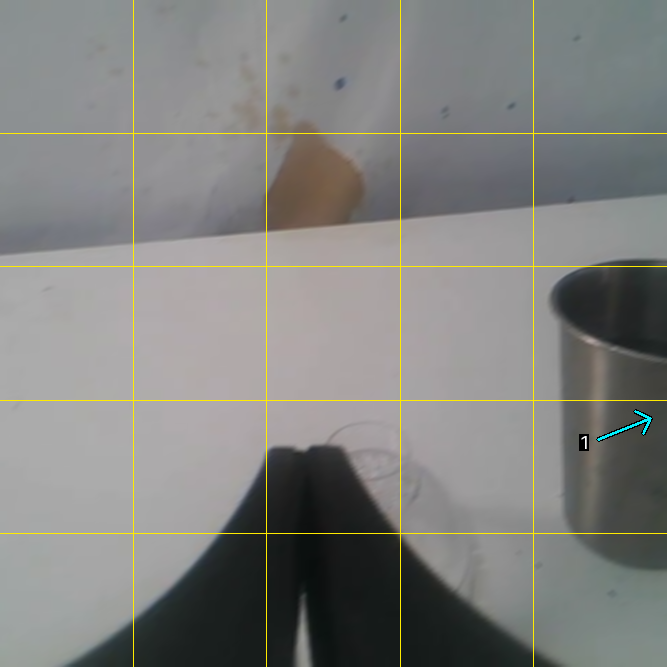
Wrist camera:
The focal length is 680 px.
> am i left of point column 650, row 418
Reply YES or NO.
YES
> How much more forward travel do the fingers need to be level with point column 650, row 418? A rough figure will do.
141 millimeters
